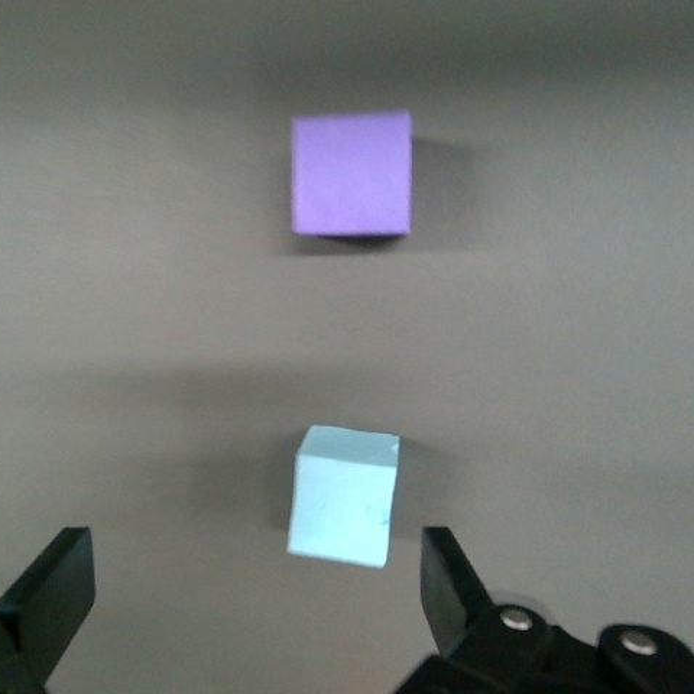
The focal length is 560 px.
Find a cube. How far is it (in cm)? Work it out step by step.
Location: (344, 496)
Endpoints: (335, 560), (351, 429)
Apparent size = sqrt((351 - 335)^2 + (560 - 429)^2) = 132 px
True size ≈ 8.3 cm
Distance = focal length * true size / apparent size = 560 * 8.3 / 132 = 35.2 cm
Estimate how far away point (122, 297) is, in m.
0.396
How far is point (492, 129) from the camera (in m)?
0.332
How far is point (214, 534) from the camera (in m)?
0.412
